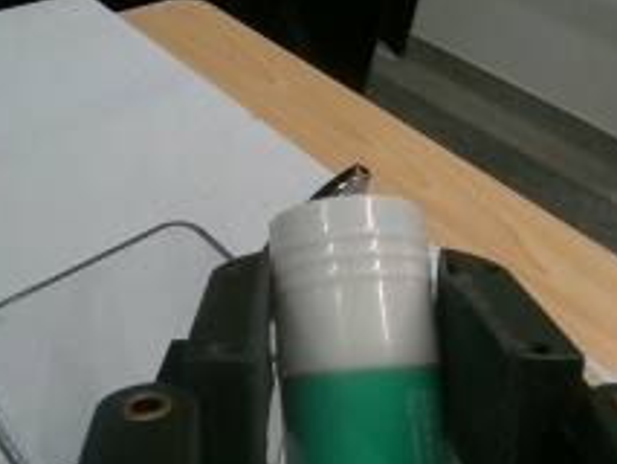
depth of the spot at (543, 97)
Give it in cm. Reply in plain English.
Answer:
About 157.6 cm.
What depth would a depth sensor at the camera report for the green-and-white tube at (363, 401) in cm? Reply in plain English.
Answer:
I'd estimate 8.4 cm.
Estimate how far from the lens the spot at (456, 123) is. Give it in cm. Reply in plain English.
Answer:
155.1 cm.
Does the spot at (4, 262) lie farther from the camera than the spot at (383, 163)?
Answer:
no
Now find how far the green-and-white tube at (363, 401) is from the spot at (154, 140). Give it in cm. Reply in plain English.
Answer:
Around 28.8 cm, point to point.
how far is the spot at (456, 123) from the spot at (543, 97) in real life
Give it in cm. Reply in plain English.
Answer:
23.0 cm or so.
